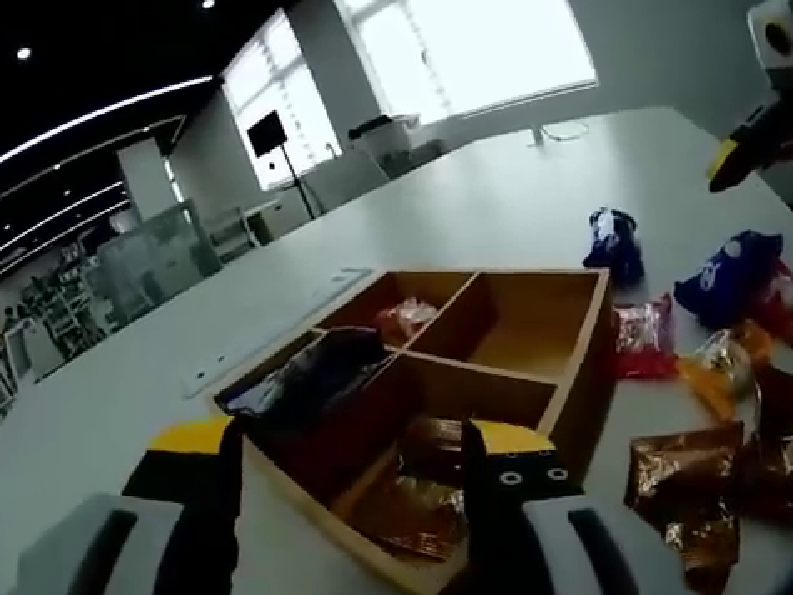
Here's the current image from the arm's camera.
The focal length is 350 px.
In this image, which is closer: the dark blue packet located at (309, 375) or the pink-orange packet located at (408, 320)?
the dark blue packet
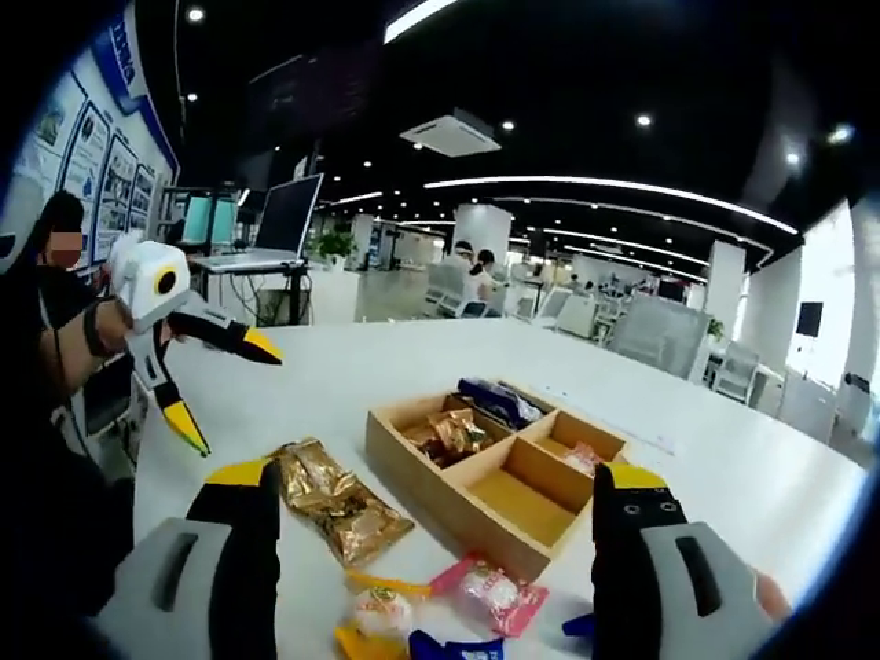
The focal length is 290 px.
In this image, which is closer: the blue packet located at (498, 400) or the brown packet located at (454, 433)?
the brown packet
